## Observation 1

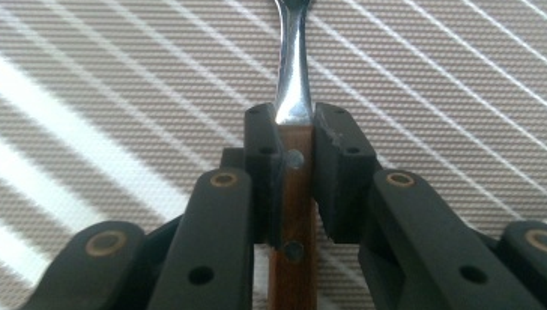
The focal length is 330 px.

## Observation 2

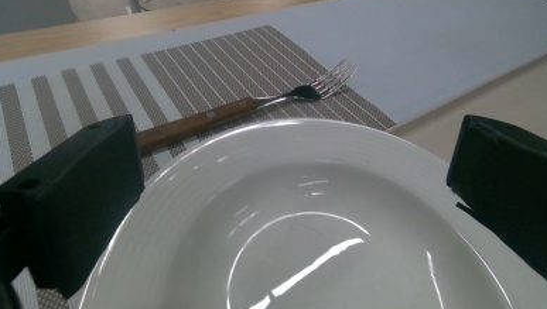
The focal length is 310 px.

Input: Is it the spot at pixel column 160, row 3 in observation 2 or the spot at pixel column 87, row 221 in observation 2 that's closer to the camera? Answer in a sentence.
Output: The spot at pixel column 160, row 3 in observation 2 and the spot at pixel column 87, row 221 in observation 2 differ in depth, and the closer of them is the spot at pixel column 87, row 221 in observation 2.
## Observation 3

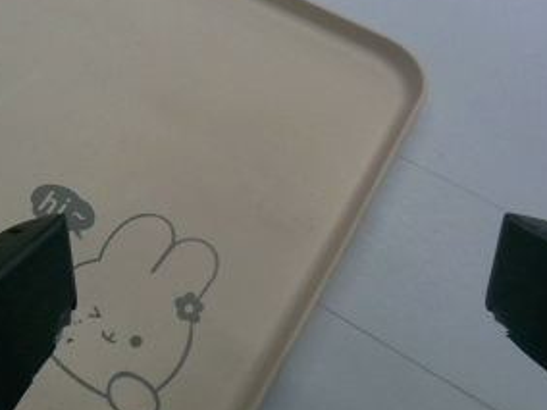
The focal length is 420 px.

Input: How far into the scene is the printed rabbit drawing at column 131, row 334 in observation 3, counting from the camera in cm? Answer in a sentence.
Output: The camera depth at the printed rabbit drawing at column 131, row 334 in observation 3 is 16cm.
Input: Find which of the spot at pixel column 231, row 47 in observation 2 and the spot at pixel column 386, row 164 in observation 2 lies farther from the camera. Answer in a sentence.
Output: Measured from the camera, the farther of the spot at pixel column 231, row 47 in observation 2 and the spot at pixel column 386, row 164 in observation 2 is the spot at pixel column 231, row 47 in observation 2.
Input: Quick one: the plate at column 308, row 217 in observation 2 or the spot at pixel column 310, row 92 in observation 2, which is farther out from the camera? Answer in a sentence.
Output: When the spot at pixel column 310, row 92 in observation 2 and the plate at column 308, row 217 in observation 2 are compared by camera distance, the farther is the spot at pixel column 310, row 92 in observation 2.
